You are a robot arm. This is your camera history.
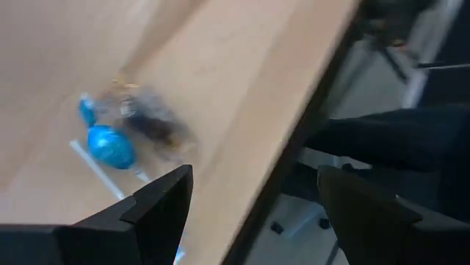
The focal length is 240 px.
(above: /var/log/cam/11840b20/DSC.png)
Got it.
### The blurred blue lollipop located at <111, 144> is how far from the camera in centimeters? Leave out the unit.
12.5

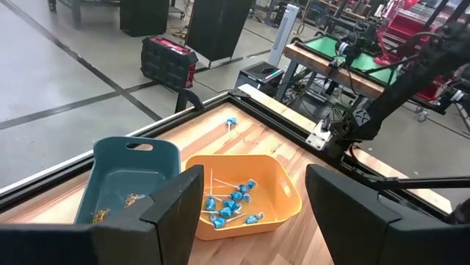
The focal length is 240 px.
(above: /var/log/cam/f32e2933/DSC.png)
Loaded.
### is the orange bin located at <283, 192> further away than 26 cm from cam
Yes.

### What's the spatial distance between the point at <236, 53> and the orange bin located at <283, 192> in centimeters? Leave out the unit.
364.4

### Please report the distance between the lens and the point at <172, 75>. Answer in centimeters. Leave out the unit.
235.4

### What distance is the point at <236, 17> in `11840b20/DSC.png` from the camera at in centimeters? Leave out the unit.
15.9

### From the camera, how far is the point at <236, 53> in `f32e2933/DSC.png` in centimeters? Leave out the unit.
383.2

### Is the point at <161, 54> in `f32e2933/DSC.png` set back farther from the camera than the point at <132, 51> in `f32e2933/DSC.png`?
No.

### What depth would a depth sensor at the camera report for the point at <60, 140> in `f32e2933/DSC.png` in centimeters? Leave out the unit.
154.0

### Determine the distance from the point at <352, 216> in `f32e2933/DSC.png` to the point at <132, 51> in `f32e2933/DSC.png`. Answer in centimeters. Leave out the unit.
324.1

